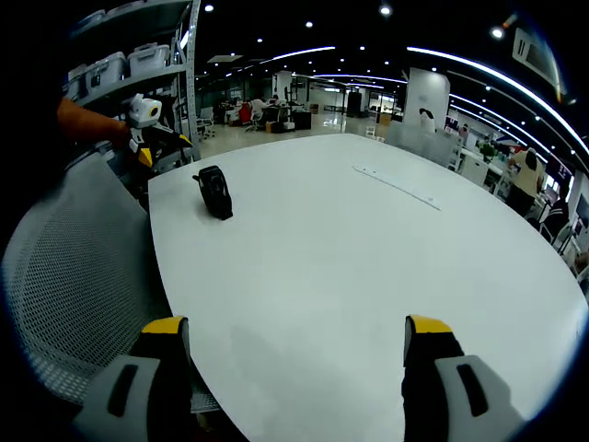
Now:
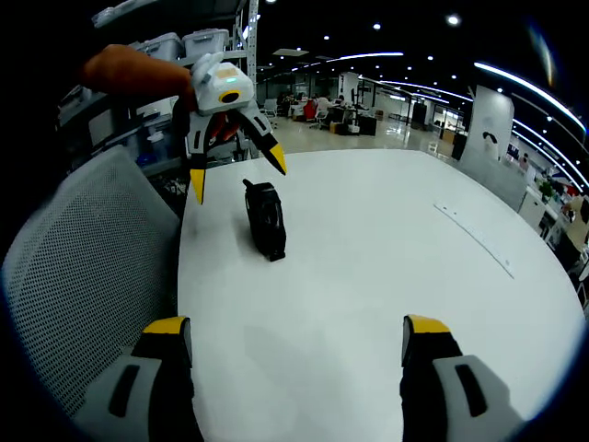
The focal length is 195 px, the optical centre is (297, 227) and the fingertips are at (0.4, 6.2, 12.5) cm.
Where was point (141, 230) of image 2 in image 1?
[119, 220]
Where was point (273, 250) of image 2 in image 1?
[224, 212]
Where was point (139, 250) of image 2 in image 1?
[119, 236]
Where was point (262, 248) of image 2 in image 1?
[215, 213]
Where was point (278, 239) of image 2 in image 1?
[226, 204]
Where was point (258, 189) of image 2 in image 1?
[206, 170]
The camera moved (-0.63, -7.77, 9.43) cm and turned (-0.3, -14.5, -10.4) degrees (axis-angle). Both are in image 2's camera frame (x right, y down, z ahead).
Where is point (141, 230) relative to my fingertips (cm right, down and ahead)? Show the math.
Same point in image 1: (119, 220)
Lens distortion: too large to triangulate
Depth ≈ 22.6 cm
Right of the camera ≈ -23.7 cm
Down from the camera ≈ 0.4 cm
From the fingertips = (right, down, depth) − fingertips = (-23.7, 0.4, 22.6) − (0.4, 6.2, 12.5) = (-24.1, -5.8, 10.1) cm
Between the fingers? no
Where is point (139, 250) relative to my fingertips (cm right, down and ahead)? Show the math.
Same point in image 1: (119, 236)
Lens distortion: too large to triangulate
Depth ≈ 20.9 cm
Right of the camera ≈ -22.5 cm
Down from the camera ≈ 3.2 cm
From the fingertips = (right, down, depth) − fingertips = (-22.5, 3.2, 20.9) − (0.4, 6.2, 12.5) = (-22.9, -3.0, 8.4) cm
Between the fingers? no
